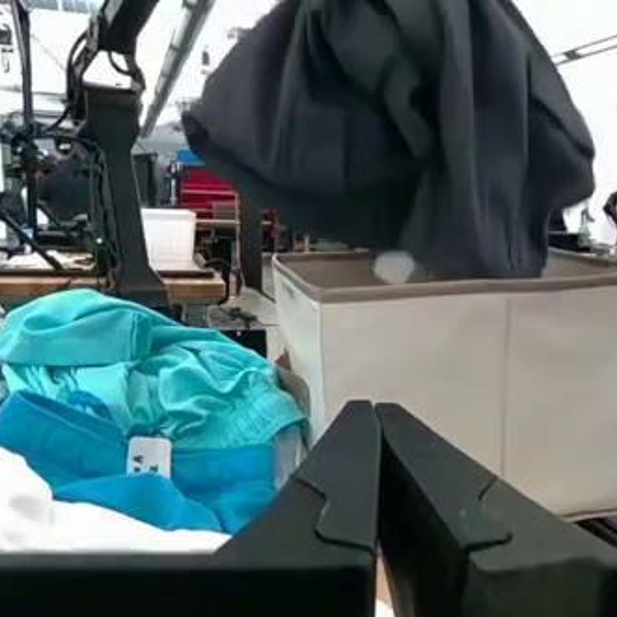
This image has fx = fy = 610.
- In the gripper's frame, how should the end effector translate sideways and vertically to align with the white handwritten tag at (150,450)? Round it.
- 13 cm left; 18 cm down
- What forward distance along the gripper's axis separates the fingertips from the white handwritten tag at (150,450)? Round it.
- 30 cm
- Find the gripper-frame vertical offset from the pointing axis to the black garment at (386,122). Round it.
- 4 cm up
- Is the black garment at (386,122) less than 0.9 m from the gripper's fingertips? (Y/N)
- Y
